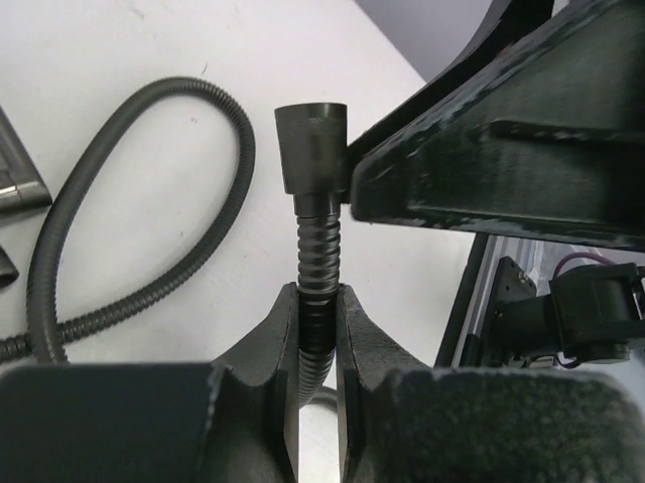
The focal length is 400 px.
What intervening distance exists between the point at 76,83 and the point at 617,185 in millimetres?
327

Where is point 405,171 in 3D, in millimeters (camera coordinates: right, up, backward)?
(18, 17, -87)

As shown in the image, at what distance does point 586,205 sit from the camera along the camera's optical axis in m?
0.092

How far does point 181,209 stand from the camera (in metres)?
0.294

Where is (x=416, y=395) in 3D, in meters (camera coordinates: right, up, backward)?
(0.008, -0.013, -0.034)

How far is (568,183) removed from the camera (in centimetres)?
9.0

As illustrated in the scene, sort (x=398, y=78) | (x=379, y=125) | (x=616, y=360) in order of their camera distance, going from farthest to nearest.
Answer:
1. (x=398, y=78)
2. (x=616, y=360)
3. (x=379, y=125)

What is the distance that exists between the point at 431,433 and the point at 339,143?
0.305 feet

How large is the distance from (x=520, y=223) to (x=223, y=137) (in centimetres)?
29.0

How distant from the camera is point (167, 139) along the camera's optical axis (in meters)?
0.305

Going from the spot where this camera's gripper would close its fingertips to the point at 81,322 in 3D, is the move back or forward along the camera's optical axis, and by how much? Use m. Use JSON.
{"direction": "forward", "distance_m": 0.078}

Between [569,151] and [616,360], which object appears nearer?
[569,151]

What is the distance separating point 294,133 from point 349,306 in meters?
0.053

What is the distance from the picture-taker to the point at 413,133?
0.087 metres

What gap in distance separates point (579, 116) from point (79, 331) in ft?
0.831

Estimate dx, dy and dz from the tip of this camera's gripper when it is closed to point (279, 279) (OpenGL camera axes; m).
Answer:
(-0.035, -0.008, -0.172)

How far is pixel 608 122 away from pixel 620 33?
18 mm

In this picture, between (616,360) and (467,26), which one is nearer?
(616,360)

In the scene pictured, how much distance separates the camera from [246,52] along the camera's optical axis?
0.381m

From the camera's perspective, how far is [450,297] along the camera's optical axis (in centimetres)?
43.5

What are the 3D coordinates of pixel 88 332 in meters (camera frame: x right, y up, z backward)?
(-0.138, -0.049, -0.228)

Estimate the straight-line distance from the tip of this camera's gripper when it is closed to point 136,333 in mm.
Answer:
160

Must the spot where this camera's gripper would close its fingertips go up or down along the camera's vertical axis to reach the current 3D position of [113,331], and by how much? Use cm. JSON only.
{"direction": "down", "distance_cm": 3.5}

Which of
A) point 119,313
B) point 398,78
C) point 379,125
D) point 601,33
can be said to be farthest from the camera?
point 398,78

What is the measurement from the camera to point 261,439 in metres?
0.057

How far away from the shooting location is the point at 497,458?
0.099ft

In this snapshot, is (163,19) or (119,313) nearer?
(119,313)
